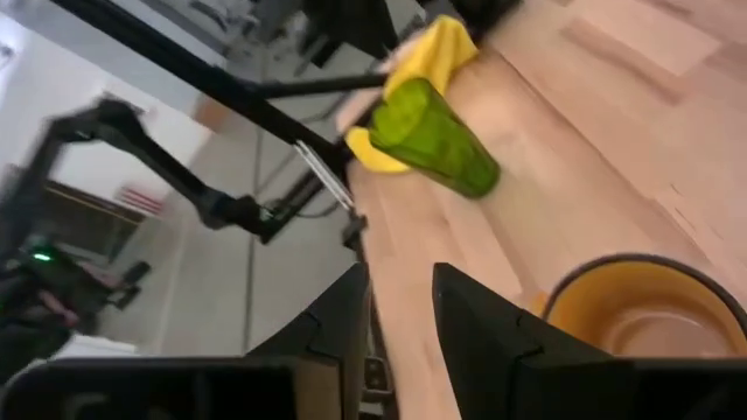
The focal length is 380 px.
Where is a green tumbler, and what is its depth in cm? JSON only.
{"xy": [421, 134], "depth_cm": 38.3}
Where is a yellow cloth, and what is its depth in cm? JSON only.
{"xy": [445, 50], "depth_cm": 58.7}
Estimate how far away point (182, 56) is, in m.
0.568
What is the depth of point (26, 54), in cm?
384.9
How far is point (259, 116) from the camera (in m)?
0.644
